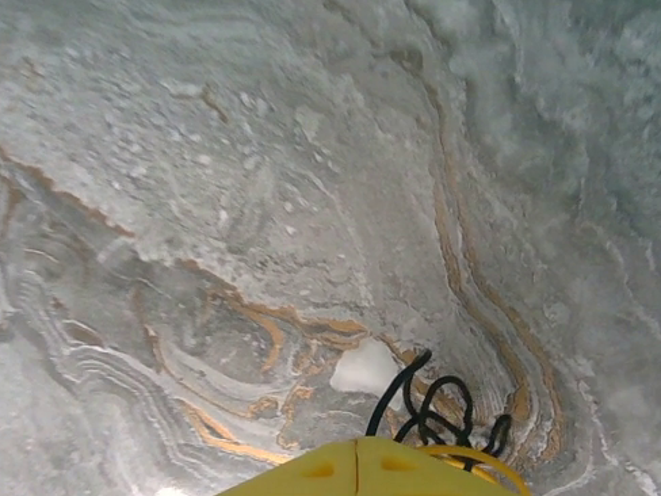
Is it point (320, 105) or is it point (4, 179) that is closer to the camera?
point (320, 105)

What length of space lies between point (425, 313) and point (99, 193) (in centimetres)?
11.1

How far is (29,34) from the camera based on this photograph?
0.186 meters

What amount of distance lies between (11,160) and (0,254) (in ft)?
0.105

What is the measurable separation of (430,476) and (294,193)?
0.101 metres

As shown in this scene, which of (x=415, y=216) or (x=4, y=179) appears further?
(x=4, y=179)

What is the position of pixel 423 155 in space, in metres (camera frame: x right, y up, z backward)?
(0.026, 0.026, -0.150)

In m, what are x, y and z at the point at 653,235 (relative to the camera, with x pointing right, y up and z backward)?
(0.084, 0.003, -0.134)

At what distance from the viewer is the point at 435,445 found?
13.3 centimetres

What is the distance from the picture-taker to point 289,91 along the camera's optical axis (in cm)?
16.1

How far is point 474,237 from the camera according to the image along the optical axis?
5.71 inches

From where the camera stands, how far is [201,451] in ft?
0.523

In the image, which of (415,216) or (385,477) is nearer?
(385,477)

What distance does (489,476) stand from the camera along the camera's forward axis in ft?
0.449

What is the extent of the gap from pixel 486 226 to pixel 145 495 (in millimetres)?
131

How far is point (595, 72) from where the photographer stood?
0.462 ft

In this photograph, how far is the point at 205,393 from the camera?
161mm

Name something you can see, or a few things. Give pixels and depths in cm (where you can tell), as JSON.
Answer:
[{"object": "table", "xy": [186, 212], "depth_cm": 16.7}, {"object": "cables", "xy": [446, 418]}]
